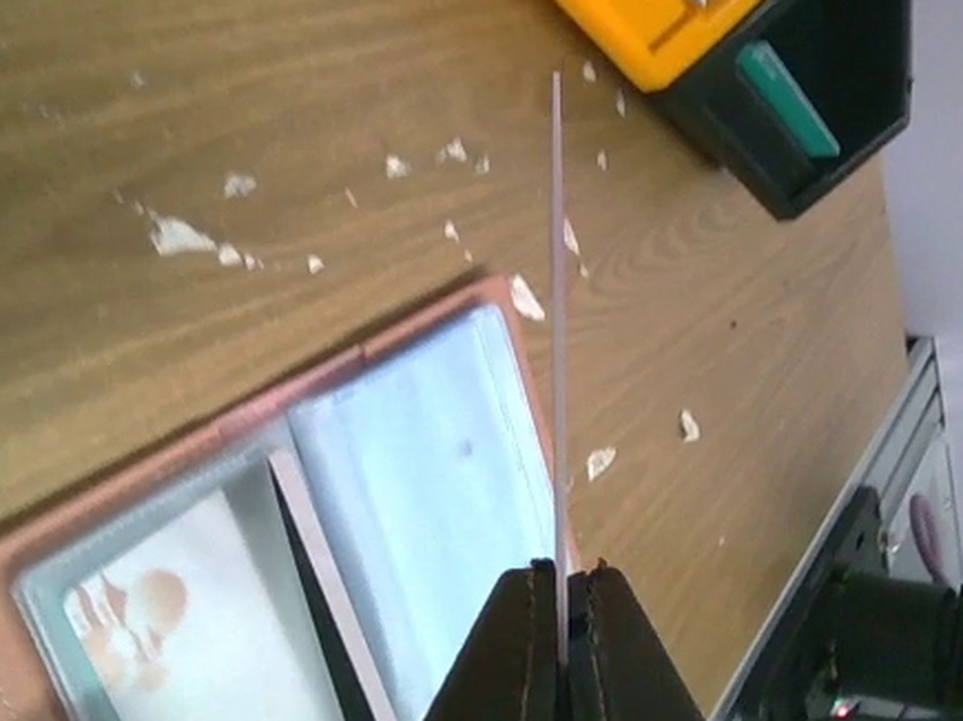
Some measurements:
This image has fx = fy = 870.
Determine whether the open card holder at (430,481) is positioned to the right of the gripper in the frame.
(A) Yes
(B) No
(B) No
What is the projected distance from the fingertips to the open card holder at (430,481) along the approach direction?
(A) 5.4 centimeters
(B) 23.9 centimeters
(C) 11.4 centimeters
(C) 11.4 centimeters
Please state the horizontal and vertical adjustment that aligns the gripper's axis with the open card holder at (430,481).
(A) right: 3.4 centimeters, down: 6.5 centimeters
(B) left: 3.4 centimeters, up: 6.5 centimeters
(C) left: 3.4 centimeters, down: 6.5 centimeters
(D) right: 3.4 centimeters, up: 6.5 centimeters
(C) left: 3.4 centimeters, down: 6.5 centimeters
